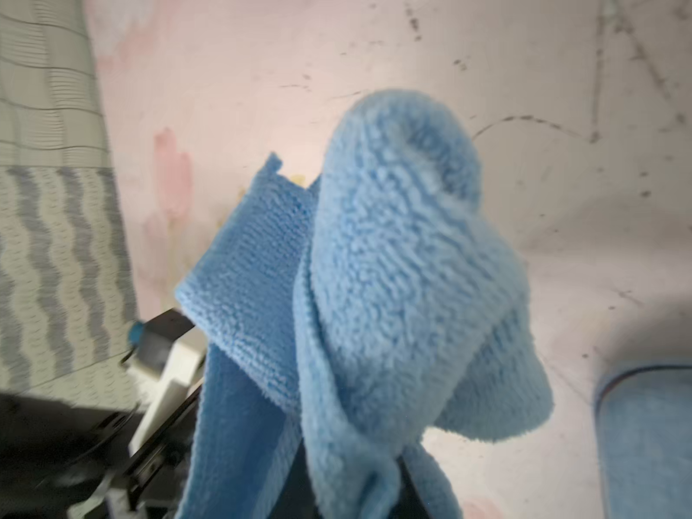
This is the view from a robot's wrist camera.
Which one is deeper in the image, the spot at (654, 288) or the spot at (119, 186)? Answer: The spot at (119, 186) is further away.
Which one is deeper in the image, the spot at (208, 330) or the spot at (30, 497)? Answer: The spot at (30, 497) is further away.
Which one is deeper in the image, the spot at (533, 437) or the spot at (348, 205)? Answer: The spot at (533, 437) is further away.
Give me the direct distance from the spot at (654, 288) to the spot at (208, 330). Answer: That's roughly 16.1 centimeters.
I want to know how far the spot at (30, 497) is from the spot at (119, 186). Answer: approx 48.4 centimeters
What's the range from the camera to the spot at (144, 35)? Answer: It's 35.9 centimeters away.
